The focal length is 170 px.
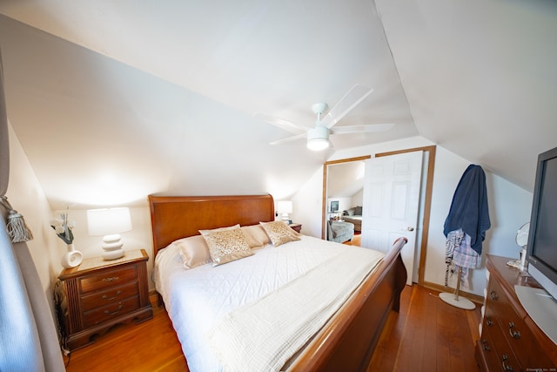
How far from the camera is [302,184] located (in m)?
3.96

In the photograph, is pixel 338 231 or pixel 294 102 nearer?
pixel 294 102

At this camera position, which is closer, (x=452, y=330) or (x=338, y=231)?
(x=452, y=330)

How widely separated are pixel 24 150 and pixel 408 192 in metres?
4.15

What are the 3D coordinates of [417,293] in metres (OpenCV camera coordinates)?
(1.95, 1.50, 2.42)

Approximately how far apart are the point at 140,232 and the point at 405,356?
3125mm

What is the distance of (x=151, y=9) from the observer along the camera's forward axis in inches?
31.3

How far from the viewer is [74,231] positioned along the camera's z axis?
1.90m

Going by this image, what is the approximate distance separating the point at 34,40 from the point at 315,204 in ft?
12.5

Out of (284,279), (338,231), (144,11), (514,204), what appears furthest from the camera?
(338,231)

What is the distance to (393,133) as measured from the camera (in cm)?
248

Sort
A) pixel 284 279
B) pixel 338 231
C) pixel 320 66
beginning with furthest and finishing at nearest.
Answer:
pixel 338 231
pixel 284 279
pixel 320 66

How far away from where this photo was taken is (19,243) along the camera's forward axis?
2.58ft

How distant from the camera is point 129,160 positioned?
175 cm

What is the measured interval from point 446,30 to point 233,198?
278 cm

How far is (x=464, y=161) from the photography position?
2.27 metres

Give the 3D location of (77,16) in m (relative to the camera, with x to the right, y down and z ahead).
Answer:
(-0.99, -0.83, 0.85)

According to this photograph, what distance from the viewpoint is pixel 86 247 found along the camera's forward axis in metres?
1.95

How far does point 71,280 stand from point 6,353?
118cm

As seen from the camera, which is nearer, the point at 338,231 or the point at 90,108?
the point at 90,108

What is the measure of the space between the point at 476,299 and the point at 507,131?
231 cm

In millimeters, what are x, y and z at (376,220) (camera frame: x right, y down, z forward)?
(1638, 582, 2893)

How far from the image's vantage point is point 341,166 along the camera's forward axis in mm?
4195
